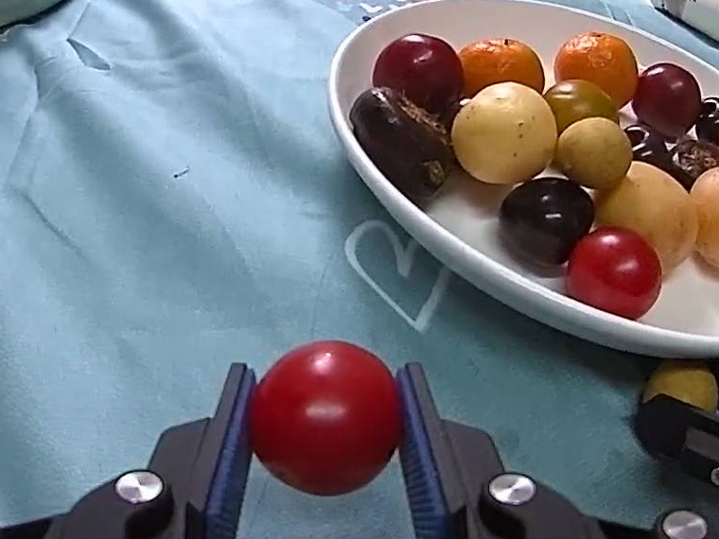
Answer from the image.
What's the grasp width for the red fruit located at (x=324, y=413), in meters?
0.029 m
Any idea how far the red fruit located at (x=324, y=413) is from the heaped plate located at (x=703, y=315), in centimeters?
16.7 cm
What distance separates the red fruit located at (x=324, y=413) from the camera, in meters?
0.101 m
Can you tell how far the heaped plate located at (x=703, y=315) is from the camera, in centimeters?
18.5 cm
